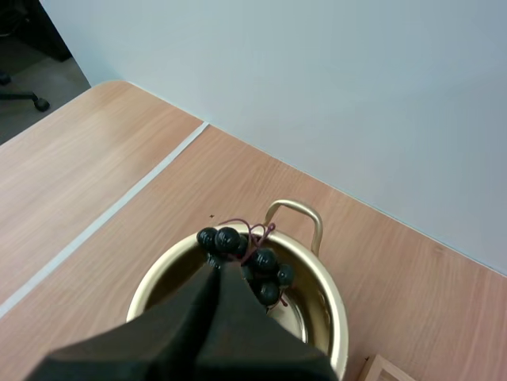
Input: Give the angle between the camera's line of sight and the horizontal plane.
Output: 55°.
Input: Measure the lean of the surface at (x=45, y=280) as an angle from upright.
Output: 90°.
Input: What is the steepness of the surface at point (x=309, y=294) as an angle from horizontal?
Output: 72°.
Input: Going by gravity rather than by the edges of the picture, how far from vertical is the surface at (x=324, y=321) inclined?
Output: 12°.
